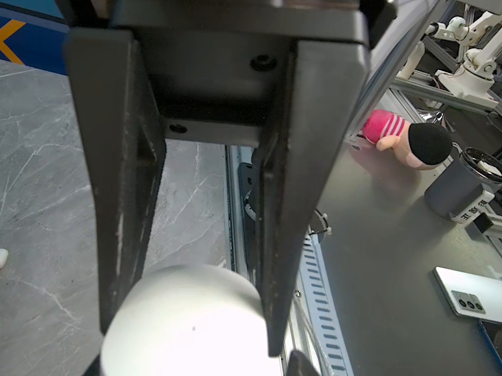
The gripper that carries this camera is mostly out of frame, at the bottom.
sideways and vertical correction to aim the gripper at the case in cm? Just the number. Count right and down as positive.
-0.3, -2.2

